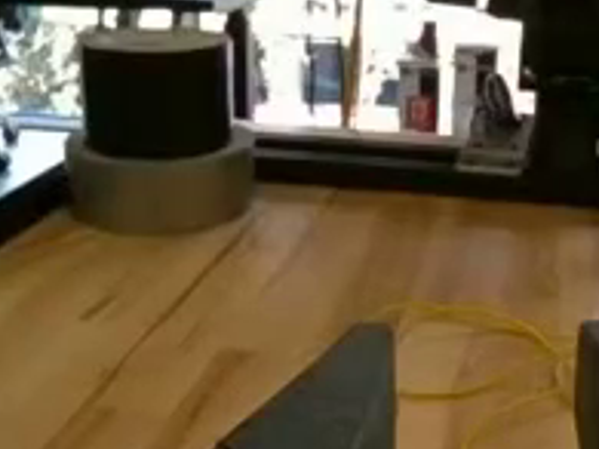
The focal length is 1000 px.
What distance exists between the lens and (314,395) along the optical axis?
8.3 cm

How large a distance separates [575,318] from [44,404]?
0.290 meters

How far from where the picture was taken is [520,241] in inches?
26.35

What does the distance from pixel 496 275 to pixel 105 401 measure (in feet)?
0.847

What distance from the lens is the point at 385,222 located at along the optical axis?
0.712m

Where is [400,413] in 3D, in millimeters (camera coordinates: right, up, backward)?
(49, -90, -476)

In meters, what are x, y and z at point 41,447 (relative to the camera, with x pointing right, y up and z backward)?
(-0.111, -0.097, -0.444)

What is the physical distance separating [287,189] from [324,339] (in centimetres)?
27.0

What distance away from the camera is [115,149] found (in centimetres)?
71.0

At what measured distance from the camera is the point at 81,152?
0.725 m

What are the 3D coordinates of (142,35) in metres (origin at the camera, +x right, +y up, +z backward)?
(-0.110, 0.135, -0.717)

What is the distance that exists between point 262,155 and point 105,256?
193 mm

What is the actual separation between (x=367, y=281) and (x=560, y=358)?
0.135 metres

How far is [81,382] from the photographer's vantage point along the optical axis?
1.637ft

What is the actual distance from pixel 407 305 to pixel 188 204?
7.90 inches

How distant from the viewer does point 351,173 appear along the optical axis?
31.16 inches

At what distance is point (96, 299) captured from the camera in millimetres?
593

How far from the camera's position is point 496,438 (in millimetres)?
443
